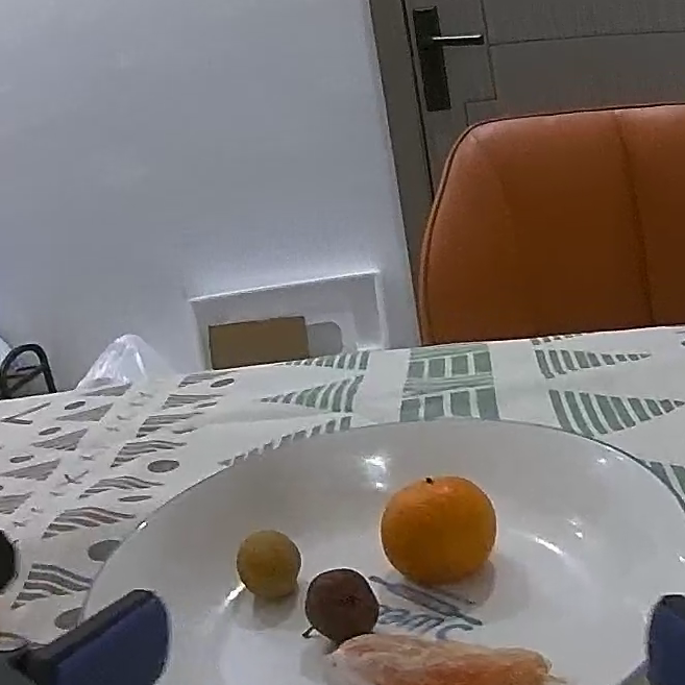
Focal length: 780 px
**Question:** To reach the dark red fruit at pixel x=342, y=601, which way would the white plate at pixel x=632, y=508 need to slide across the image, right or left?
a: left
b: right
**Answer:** a

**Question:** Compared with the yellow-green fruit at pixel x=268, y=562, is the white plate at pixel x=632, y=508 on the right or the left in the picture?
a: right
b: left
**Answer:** a

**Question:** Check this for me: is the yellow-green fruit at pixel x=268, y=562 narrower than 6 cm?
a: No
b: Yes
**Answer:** b

